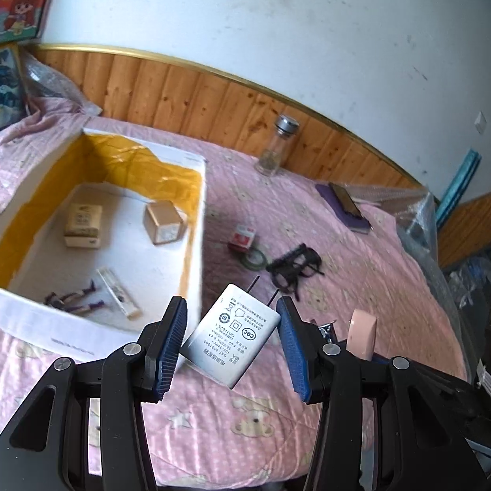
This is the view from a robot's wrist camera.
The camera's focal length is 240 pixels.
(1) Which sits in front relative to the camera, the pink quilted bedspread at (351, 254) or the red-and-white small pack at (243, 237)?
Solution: red-and-white small pack
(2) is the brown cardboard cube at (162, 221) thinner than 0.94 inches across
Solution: no
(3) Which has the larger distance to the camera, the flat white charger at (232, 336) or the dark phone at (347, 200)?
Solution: dark phone
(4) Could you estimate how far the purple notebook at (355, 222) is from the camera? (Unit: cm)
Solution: 70
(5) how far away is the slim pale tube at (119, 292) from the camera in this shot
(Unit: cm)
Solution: 28
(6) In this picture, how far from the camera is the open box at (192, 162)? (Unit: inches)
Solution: 15
